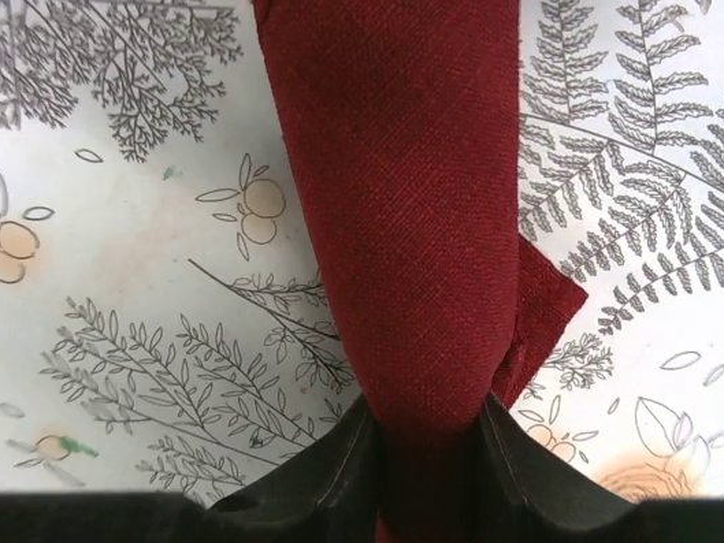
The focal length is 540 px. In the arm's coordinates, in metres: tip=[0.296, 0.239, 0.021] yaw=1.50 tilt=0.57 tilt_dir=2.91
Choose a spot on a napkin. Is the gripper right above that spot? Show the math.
Napkin: at (408, 205)
Spot straight below the gripper: (429, 403)
Gap right in the picture ≈ -0.006 m
Gap up in the picture ≈ 0.056 m
Picture right, in the arm's axes = (cos(yaw), sin(yaw)) = (cos(1.50), sin(1.50)) = (0.071, 0.997)
Picture up, in the arm's axes = (-sin(yaw), cos(yaw)) = (-0.997, 0.071)
Move = gap right × picture right + gap up × picture up = -0.006 × (0.071, 0.997) + 0.056 × (-0.997, 0.071) = (-0.056, -0.002) m
Target = tip + move = (0.296, 0.239) + (-0.056, -0.002) = (0.240, 0.237) m
Length of the move = √((-0.056)² + (-0.002)²) = 0.056 m
Lined up (within 0.02 m)? 0.056 ≥ 0.02, so no
